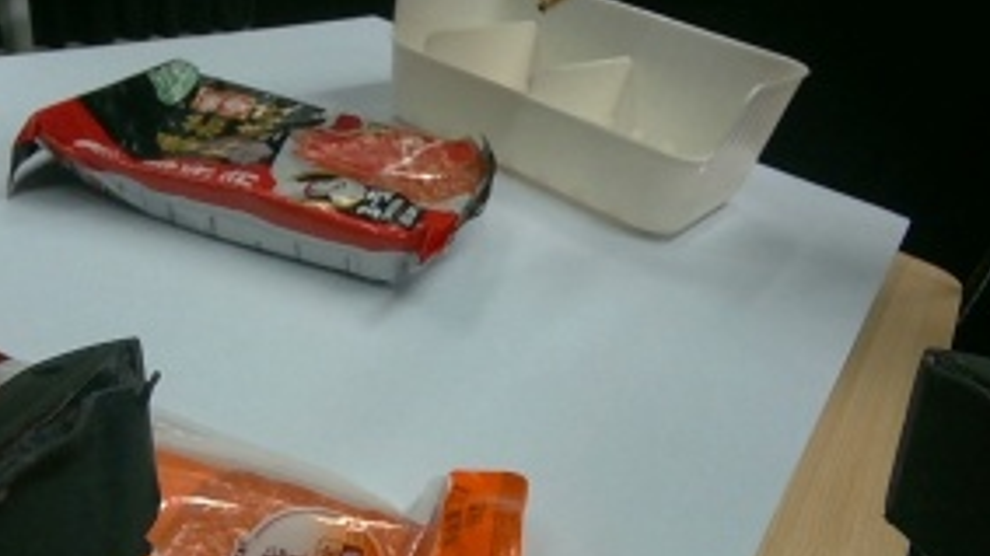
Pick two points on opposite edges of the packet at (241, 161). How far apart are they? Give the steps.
Real size: about 19.2 cm
Edges: (43, 112), (471, 218)
Size in the image = sqrt((471 - 43)^2 + (218 - 112)^2) = 441 px
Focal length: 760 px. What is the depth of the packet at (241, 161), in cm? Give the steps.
Depth = focal length * real size / size in the image = 760 * 19.2 / 441 = 33.1 cm
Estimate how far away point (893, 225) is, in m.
0.535
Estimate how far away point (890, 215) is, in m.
0.548
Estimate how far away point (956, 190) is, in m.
0.583
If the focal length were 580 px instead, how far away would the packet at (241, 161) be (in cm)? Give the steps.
Depth = focal length * real size / size in the image = 580 * 19.2 / 441 = 25.3 cm
